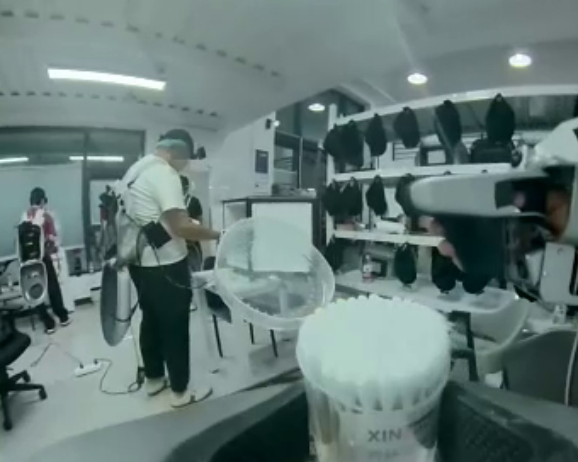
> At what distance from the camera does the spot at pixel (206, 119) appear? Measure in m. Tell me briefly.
4.68 metres or so.
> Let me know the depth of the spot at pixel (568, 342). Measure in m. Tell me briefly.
Close to 0.46 metres.
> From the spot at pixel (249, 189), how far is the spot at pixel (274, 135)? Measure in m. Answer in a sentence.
I get 1.40 metres.
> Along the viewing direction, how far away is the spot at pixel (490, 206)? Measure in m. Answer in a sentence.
The camera is 0.14 metres from the spot at pixel (490, 206).
